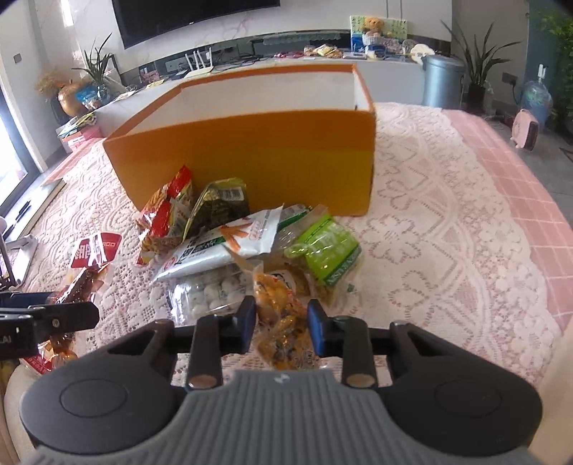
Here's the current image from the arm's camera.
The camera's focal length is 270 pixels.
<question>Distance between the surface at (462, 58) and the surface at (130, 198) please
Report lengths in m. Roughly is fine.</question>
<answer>2.15 metres</answer>
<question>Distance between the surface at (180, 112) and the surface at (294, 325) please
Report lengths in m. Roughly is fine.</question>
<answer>0.42 metres</answer>
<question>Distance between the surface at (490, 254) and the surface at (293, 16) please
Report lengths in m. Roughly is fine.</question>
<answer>1.86 metres</answer>
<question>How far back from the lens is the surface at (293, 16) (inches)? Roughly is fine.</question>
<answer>52 inches</answer>
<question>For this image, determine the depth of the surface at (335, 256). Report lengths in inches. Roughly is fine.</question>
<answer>8 inches</answer>
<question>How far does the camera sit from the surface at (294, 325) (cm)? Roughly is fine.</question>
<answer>13 centimetres</answer>
